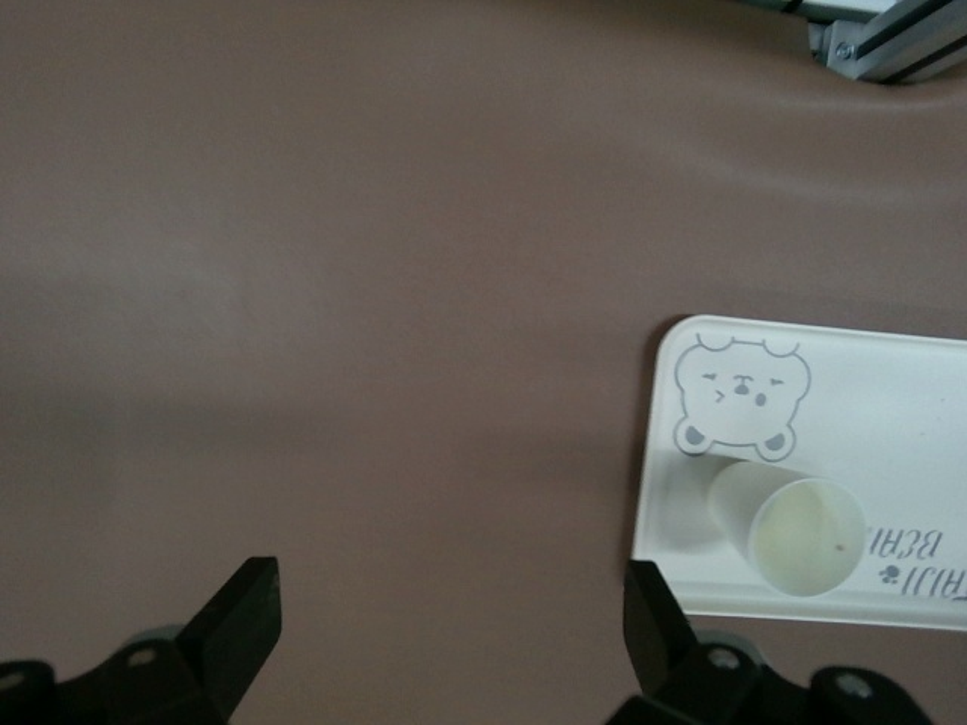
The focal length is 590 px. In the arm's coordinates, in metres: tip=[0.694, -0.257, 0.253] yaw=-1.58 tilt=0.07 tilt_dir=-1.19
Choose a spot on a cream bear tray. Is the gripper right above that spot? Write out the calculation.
Cream bear tray: pixel (857, 408)
Spot straight below the gripper: (452, 434)
Gap right in the picture ≈ 0.302 m
Gap up in the picture ≈ 0.012 m
Picture right, in the arm's axes = (cos(yaw), sin(yaw)) = (cos(-1.58), sin(-1.58)) = (-0.009, -1.000)
Picture up, in the arm's axes = (-sin(yaw), cos(yaw)) = (1.000, -0.009)
Move = gap right × picture right + gap up × picture up = 0.302 × (-0.009, -1.000) + 0.012 × (1.000, -0.009) = (0.009, -0.302) m
Goal = tip + move = (0.694, -0.257) + (0.009, -0.302) = (0.703, -0.559) m
Length of the move = √(0.009² + (-0.302)²) = 0.302 m
Lined up (within 0.02 m)? 0.302 ≥ 0.02, so no
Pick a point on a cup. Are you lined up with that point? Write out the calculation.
Cup: pixel (771, 517)
Spot straight below the gripper: (452, 434)
Gap right in the picture ≈ 0.197 m
Gap up in the picture ≈ -0.045 m
Picture right, in the arm's axes = (cos(yaw), sin(yaw)) = (cos(-1.58), sin(-1.58)) = (-0.009, -1.000)
Picture up, in the arm's axes = (-sin(yaw), cos(yaw)) = (1.000, -0.009)
Move = gap right × picture right + gap up × picture up = 0.197 × (-0.009, -1.000) + (-0.045) × (1.000, -0.009) = (-0.047, -0.197) m
Goal = tip + move = (0.694, -0.257) + (-0.047, -0.197) = (0.647, -0.454) m
Length of the move = √((-0.047)² + (-0.197)²) = 0.203 m
Lined up (within 0.02 m)? 0.203 ≥ 0.02, so no
